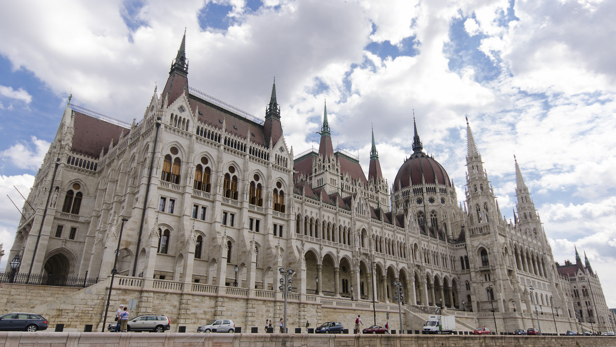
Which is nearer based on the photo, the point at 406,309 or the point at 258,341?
the point at 258,341

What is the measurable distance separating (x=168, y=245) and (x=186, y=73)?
2023cm

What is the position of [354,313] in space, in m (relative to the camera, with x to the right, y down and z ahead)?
(4.92, 14.59, 42.96)

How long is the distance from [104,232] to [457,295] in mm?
57183

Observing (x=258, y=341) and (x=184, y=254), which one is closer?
(x=258, y=341)

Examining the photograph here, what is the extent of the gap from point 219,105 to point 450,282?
47.6 metres

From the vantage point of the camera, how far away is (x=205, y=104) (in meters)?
47.5

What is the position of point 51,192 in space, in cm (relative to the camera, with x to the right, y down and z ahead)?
(-2583, 197, 4293)

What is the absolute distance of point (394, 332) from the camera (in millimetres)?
40013

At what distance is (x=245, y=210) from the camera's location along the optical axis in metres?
42.2

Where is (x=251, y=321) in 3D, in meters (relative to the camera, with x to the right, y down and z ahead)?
(-4.71, 12.37, 34.76)

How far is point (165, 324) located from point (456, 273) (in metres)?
59.2

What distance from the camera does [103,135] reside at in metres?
51.6

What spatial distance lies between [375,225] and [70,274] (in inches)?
1462

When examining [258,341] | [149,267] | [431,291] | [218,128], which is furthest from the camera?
[431,291]

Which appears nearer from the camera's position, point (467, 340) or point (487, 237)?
point (467, 340)

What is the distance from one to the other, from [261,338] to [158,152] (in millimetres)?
22374

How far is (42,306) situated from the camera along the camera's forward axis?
2533cm

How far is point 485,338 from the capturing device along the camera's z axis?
116 feet

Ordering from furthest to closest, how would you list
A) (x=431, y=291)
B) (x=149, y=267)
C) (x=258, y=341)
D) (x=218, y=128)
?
1. (x=431, y=291)
2. (x=218, y=128)
3. (x=149, y=267)
4. (x=258, y=341)

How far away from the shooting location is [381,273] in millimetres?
56807

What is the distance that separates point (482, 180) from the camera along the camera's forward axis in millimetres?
76782

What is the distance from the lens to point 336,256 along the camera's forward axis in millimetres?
51018
